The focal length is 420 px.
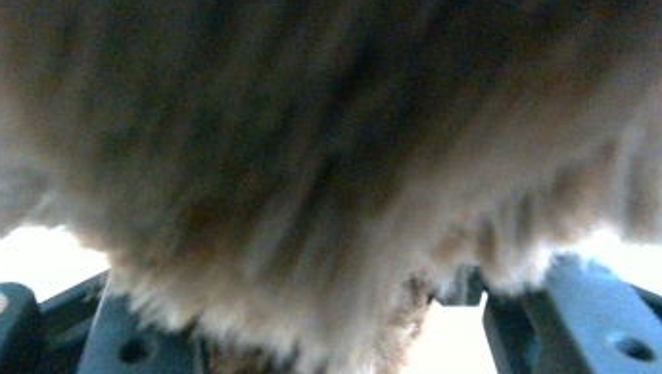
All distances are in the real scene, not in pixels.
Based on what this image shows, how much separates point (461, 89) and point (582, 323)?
38 millimetres

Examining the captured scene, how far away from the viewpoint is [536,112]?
1.99 inches

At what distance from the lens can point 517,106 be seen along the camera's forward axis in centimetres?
5.0

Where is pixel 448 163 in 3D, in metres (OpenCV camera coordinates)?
(0.014, -0.003, 0.053)

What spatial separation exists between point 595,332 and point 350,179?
1.57 inches

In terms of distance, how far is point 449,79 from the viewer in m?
0.049

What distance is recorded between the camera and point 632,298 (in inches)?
2.59

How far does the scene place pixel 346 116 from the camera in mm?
51

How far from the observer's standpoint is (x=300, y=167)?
2.10 inches

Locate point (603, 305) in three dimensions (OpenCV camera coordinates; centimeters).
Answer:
(4.0, 1.7, 6.4)

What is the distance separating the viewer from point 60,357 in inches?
2.71

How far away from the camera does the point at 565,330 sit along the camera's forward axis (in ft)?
0.198

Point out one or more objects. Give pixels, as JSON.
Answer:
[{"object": "teddy bear", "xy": [300, 137]}]
